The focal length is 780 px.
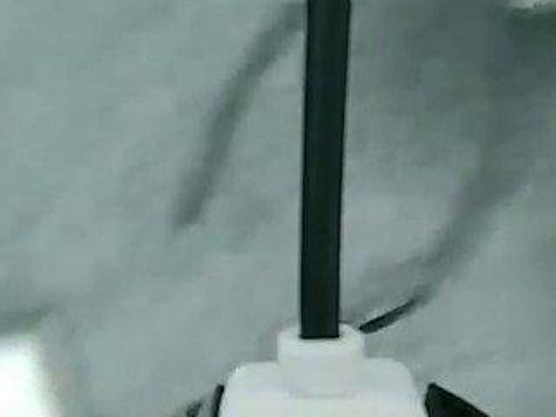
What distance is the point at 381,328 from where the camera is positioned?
0.25 metres

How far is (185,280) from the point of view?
0.881ft

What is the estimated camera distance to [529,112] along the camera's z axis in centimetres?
23.9

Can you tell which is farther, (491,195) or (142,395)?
(142,395)

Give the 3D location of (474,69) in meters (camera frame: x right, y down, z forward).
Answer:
(0.061, -0.043, 0.242)

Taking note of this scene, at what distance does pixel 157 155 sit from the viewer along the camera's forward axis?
268 mm

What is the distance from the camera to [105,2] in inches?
10.65

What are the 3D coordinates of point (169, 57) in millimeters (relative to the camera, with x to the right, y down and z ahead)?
(-35, -49, 266)

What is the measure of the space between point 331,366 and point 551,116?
0.514 feet

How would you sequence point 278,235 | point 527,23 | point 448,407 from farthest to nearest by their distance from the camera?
point 278,235
point 527,23
point 448,407

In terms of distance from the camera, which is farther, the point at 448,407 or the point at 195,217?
the point at 195,217

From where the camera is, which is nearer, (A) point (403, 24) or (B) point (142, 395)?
(A) point (403, 24)

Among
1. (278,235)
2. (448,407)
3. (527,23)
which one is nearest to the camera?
(448,407)

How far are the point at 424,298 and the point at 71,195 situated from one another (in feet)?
0.42

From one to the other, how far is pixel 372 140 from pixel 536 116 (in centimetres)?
5.1

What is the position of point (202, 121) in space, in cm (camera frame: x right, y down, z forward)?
(-2.5, -2.9, 26.4)

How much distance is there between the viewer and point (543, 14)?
0.24 meters

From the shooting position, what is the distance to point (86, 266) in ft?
0.91

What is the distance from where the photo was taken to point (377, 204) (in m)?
0.25

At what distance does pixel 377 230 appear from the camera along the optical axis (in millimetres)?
251

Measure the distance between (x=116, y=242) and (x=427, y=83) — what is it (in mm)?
118

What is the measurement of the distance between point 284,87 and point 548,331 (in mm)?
115

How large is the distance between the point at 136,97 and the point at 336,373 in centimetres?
17.9
